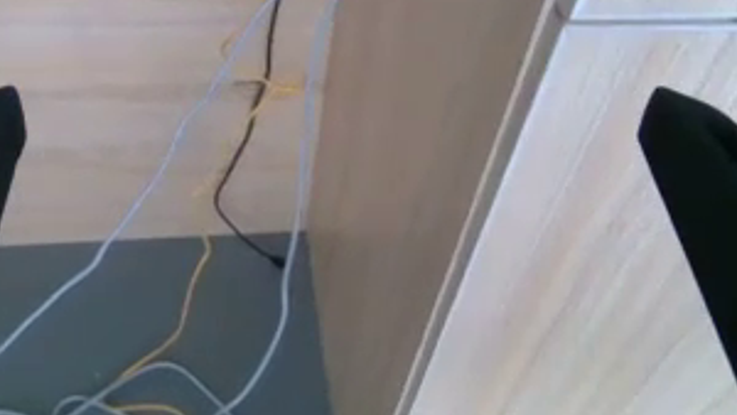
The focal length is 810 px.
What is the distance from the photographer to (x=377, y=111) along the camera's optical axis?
2.629 feet

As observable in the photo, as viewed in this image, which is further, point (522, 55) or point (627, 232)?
point (627, 232)

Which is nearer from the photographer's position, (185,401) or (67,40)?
(67,40)

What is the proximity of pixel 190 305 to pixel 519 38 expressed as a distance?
87.2cm

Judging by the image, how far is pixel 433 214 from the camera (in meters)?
0.644

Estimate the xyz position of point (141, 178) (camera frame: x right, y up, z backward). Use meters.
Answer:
(-0.331, 0.040, -1.182)

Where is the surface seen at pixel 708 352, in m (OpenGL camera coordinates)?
(0.277, -0.118, -0.723)

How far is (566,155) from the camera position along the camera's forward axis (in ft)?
1.636

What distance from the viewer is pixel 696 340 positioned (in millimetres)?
703

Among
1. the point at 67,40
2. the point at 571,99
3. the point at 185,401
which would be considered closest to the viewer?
the point at 571,99

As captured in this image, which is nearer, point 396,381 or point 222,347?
point 396,381

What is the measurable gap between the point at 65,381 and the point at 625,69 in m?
0.946

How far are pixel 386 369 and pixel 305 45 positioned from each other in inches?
16.93

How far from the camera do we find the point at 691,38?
43.7 cm

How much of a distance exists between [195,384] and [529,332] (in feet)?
2.080

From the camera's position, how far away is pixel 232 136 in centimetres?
114.5

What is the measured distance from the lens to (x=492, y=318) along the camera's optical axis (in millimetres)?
641

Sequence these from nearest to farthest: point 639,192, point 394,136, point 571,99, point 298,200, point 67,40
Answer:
point 571,99 < point 639,192 < point 394,136 < point 67,40 < point 298,200

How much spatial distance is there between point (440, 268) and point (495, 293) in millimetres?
43

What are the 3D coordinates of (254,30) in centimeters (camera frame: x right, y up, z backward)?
(-14.1, 21.8, -100.5)

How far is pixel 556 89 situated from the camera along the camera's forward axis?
1.492 feet

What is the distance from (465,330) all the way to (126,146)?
0.654 metres

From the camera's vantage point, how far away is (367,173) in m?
0.863
